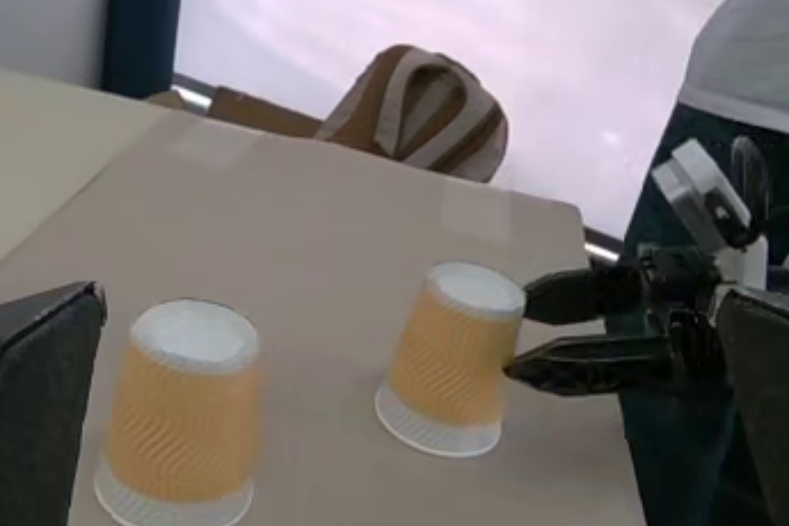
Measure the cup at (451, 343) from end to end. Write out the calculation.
Real size: about 10.1 cm
Endpoints: (431, 454), (467, 263)
Apparent size = sqrt((467 - 431)^2 + (454 - 263)^2) = 194 px
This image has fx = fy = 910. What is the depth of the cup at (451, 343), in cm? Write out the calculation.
Depth = focal length * real size / apparent size = 910 * 10.1 / 194 = 47.4 cm
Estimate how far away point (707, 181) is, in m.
0.425
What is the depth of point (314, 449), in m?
0.449
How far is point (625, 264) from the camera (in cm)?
47.0
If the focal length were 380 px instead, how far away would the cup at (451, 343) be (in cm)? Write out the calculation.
Depth = focal length * real size / apparent size = 380 * 10.1 / 194 = 19.8 cm
